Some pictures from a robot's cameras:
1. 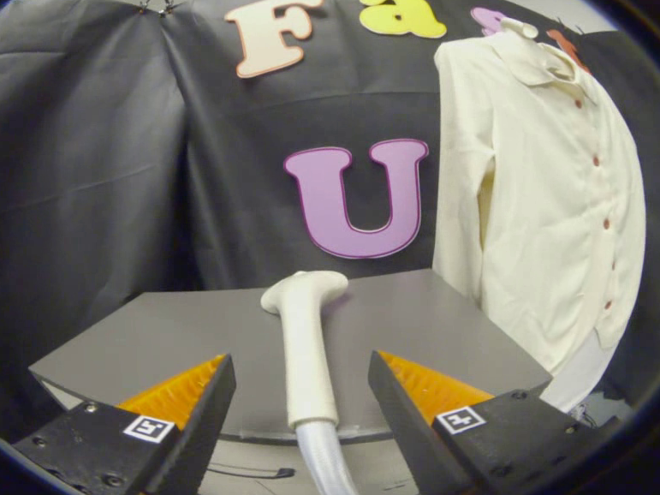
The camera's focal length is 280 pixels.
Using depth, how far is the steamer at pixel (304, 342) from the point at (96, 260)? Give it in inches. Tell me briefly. Estimated: 16.5 inches.
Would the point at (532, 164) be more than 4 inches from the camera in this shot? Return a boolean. True
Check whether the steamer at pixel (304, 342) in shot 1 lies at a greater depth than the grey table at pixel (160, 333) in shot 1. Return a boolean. False
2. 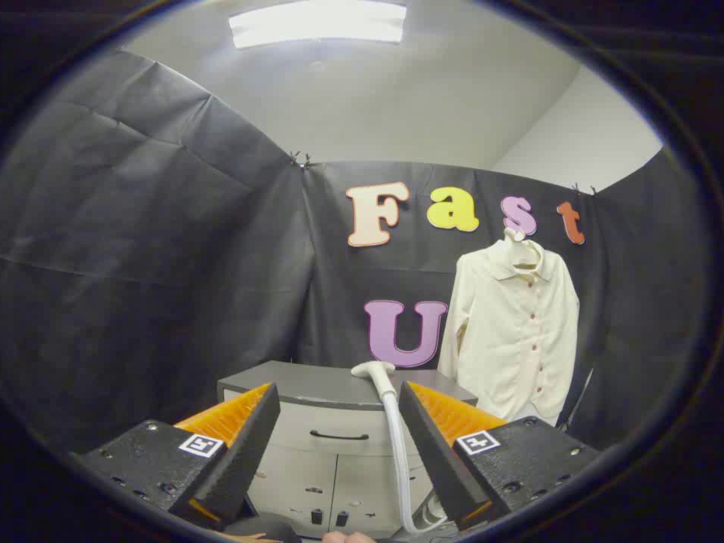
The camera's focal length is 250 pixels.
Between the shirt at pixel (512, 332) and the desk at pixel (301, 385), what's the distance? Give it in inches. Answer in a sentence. It's about 21.0 inches.
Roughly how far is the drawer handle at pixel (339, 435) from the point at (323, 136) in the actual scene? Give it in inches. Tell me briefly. Somewhere around 102.4 inches.
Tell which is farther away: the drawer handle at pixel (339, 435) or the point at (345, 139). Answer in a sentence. The point at (345, 139) sits farther back.
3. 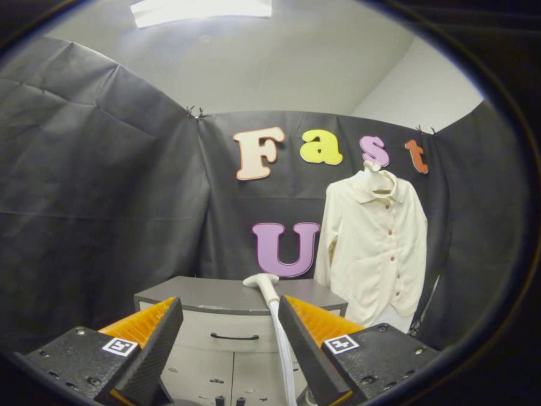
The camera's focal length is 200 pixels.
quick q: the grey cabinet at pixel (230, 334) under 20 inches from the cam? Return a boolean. True
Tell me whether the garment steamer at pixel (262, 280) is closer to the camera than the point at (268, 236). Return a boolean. True
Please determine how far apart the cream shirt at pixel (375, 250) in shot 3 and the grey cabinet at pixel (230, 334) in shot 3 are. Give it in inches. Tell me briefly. 19.6 inches
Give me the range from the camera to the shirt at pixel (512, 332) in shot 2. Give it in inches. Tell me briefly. 21.1 inches from the camera.
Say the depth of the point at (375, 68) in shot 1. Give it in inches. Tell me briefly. Estimated at 20.3 inches.
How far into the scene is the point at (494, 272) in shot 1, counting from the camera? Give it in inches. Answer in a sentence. It's roughly 10.9 inches from the lens.
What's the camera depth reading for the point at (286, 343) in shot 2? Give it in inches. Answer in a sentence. The point at (286, 343) in shot 2 sits about 29.3 inches away.
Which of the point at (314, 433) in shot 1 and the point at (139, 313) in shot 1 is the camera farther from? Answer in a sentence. The point at (139, 313) in shot 1 is the farther one.
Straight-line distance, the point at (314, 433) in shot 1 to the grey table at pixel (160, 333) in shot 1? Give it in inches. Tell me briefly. Best guess: 10.0 inches.
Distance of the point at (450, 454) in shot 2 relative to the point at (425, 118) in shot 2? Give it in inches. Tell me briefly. Close to 102.0 inches.
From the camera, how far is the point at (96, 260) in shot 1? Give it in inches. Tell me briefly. Roughly 14.1 inches from the viewpoint.
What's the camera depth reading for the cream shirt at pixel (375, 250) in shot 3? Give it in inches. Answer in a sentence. Its depth is about 21.8 inches.
